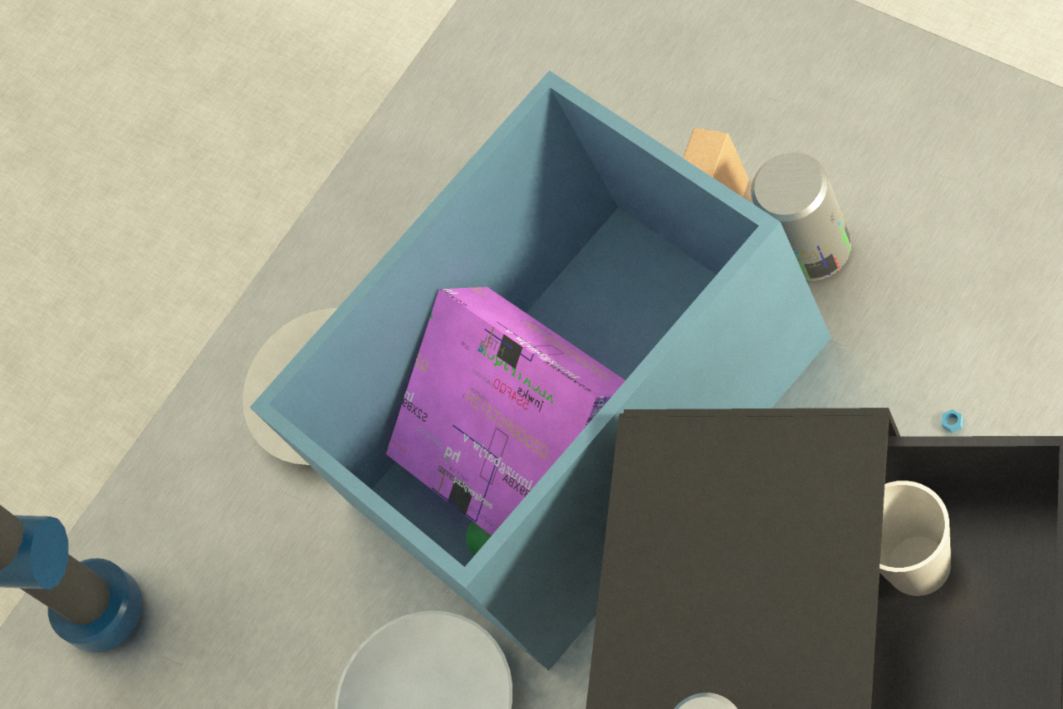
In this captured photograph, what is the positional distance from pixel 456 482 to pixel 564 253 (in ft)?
0.838

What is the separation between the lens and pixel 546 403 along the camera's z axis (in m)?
1.865

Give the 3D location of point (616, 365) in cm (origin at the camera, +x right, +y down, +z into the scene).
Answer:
(7.6, 1.0, 202.2)

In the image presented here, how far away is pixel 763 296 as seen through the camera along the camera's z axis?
1.834 m

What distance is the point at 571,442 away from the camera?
6.063 ft

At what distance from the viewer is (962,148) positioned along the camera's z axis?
2.011 m

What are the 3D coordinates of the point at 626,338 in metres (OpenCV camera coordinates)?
(0.086, -0.015, 2.031)

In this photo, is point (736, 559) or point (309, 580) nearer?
point (736, 559)

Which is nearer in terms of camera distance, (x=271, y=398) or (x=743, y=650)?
(x=743, y=650)

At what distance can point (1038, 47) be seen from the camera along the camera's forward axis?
2.815 m

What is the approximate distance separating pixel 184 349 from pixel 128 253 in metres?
0.187

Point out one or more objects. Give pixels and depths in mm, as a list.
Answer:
- cup [914,539]: 1739 mm
- nut [949,415]: 1904 mm

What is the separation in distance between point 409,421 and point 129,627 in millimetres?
329

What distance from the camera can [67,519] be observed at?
295.9cm

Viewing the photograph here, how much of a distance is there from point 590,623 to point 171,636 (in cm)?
39.6

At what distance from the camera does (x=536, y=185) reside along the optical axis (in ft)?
6.462

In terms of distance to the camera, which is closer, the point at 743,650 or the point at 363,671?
the point at 743,650

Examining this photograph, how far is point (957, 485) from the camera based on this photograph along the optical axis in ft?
5.736
